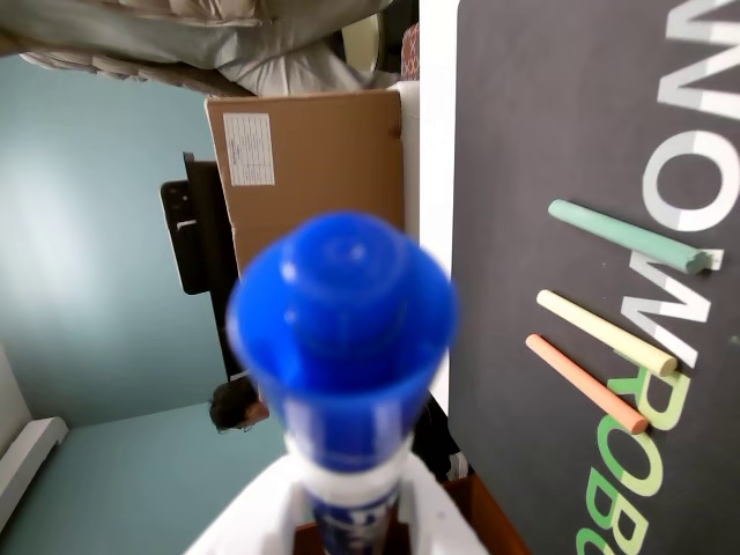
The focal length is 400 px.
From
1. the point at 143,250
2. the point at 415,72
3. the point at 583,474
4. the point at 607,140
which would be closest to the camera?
the point at 607,140

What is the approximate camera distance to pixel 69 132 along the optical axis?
6.667ft

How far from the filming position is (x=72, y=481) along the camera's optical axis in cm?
234.2

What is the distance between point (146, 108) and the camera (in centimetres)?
207.0

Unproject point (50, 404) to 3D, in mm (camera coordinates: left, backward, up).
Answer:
(2023, -2546, -772)

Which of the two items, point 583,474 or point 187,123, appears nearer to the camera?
point 583,474

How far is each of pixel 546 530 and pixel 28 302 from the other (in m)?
2.882

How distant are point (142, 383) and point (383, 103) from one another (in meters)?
2.755

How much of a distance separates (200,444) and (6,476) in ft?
3.372

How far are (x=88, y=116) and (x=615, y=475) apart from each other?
256.6cm

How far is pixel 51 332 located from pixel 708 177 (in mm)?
3015

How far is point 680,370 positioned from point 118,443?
10.280 ft

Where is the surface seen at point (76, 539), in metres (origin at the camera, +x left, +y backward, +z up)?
(1.494, -2.026, -1.319)

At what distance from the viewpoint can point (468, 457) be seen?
15.15 inches

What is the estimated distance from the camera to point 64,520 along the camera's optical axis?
2.121 meters

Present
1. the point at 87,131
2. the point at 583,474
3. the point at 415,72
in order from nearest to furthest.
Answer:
the point at 583,474, the point at 415,72, the point at 87,131

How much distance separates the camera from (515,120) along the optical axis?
0.250 metres

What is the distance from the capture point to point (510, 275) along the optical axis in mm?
278

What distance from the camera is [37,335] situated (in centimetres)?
236.8

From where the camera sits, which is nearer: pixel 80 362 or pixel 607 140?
pixel 607 140

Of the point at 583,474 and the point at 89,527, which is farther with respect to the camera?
the point at 89,527

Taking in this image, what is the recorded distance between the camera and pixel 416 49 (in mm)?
683

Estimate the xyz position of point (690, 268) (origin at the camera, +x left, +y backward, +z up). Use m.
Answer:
(-0.122, -0.150, 0.005)
